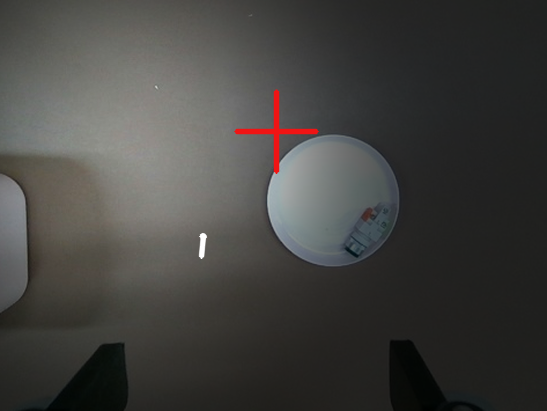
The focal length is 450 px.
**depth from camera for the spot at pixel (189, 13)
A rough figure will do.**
0.62 m.

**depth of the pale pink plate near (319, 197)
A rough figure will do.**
0.64 m.

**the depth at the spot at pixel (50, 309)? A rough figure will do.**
0.68 m.

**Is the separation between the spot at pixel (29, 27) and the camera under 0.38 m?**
No.

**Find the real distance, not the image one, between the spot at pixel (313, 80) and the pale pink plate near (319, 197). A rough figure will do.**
0.17 m.

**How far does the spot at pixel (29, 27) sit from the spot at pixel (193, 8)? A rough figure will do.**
0.24 m.

